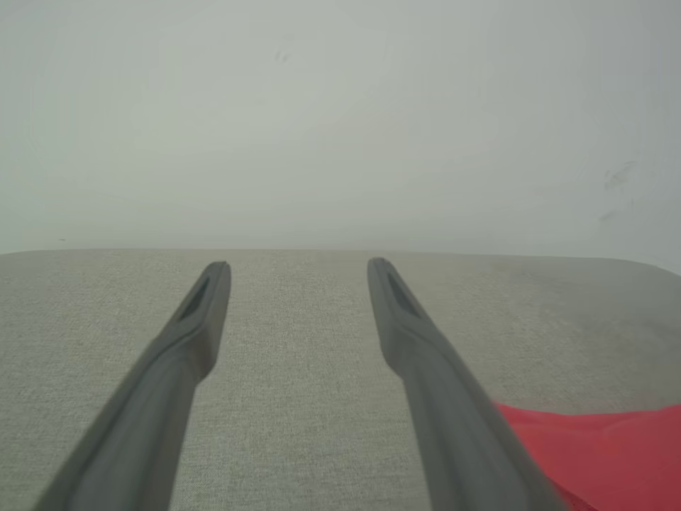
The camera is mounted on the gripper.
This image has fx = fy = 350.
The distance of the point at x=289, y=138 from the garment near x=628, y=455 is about 57 centimetres.
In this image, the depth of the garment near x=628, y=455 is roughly 24 centimetres.
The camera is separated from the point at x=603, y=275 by 53 centimetres.
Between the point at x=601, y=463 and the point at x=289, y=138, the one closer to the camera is the point at x=601, y=463.
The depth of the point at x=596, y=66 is 65 centimetres.
